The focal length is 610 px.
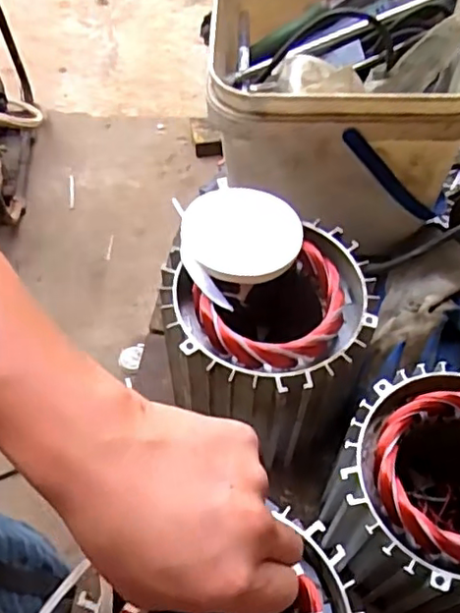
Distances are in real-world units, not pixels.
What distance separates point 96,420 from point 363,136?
300mm

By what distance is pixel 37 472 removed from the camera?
0.247m

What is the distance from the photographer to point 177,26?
2605mm

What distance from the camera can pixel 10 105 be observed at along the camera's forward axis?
1.895m

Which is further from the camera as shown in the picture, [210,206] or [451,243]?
[451,243]

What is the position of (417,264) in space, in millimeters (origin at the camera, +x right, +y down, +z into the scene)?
(168, -37, 542)

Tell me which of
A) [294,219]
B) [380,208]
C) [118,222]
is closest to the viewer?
[294,219]

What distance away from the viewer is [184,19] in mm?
2686

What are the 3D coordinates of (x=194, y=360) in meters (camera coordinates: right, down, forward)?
(-0.022, 0.034, 0.385)

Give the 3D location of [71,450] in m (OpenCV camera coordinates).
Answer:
(-0.063, 0.057, 0.245)

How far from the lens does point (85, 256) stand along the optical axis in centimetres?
168.4

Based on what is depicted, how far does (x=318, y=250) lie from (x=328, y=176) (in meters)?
0.095

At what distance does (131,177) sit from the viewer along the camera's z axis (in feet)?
6.107

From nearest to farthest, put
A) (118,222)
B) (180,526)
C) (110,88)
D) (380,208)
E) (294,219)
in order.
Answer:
(180,526)
(294,219)
(380,208)
(118,222)
(110,88)

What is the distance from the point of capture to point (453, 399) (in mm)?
387

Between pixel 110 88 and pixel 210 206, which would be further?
pixel 110 88

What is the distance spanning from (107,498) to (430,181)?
379 mm

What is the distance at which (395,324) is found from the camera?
506 mm

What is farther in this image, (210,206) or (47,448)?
(210,206)

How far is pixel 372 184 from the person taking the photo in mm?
496

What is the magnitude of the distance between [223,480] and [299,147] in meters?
0.290

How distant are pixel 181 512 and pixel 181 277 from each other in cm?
20.6

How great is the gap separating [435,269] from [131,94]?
6.773 feet
